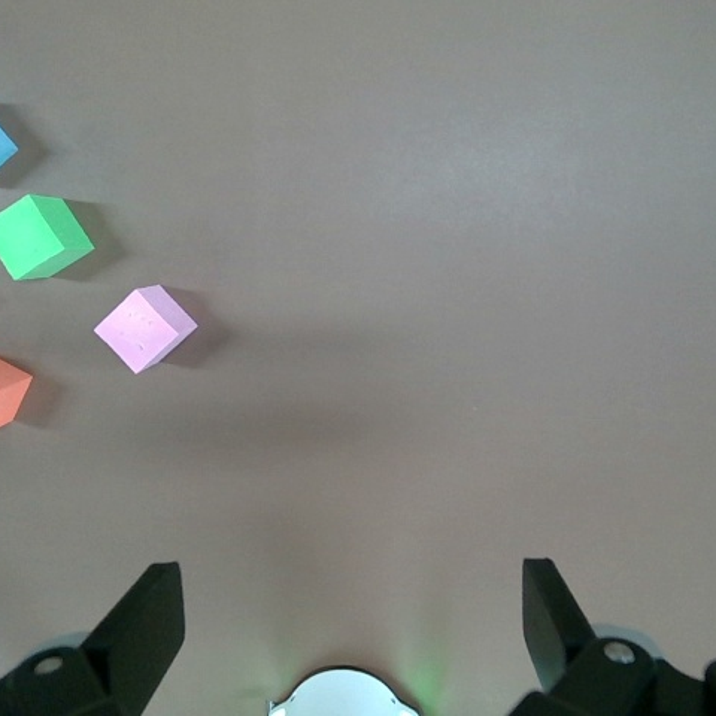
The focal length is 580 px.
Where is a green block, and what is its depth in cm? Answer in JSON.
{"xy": [38, 237], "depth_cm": 54.8}
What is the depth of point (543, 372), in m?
0.63
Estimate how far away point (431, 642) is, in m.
0.70
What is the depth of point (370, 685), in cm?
70.3
